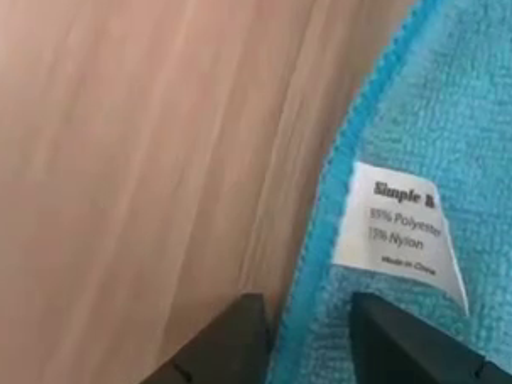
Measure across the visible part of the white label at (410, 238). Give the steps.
Actual size ≈ 1.8 cm
Edge pixels: (396, 276), (432, 181)
Apparent size = √((432 - 396)² + (276 - 181)²) = 102 px
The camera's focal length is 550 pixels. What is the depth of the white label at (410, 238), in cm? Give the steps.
Depth = focal length · actual size / apparent size = 550 · 1.8 / 102 = 9.7 cm
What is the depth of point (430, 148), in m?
0.096
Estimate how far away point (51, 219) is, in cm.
9.4
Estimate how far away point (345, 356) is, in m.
0.095
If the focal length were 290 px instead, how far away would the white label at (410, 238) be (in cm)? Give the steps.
Depth = focal length · actual size / apparent size = 290 · 1.8 / 102 = 5.1 cm
